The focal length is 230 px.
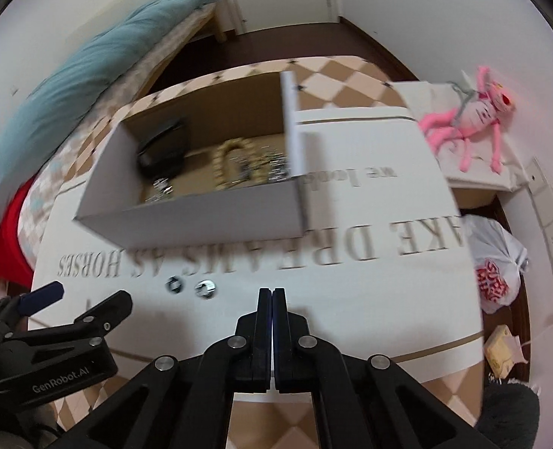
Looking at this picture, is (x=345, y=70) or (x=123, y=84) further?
(x=123, y=84)

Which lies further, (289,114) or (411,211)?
(411,211)

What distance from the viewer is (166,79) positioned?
4.446 ft

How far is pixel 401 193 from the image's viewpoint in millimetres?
175

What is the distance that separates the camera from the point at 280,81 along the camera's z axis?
0.171m

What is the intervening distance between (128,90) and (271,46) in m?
1.290

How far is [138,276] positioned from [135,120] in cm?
15.4

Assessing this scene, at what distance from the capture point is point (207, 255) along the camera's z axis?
0.179m

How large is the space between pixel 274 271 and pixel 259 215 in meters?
0.046

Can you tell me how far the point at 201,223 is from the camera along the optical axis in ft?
0.488

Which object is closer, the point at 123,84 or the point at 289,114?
the point at 289,114

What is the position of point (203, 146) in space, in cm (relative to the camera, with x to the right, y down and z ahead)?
(-7.8, -8.4, 23.1)

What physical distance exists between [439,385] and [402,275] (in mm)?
91

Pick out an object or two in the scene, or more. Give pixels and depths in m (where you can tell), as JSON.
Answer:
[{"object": "white cardboard box", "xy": [197, 224], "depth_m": 0.150}, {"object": "plastic bag", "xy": [496, 265]}, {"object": "pink plush toy", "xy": [469, 118]}]

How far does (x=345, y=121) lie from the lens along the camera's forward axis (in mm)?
221

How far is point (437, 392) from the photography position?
0.334ft

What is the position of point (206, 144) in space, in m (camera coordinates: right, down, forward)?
(-0.073, -0.086, 0.228)

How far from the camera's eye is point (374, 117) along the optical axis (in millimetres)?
219
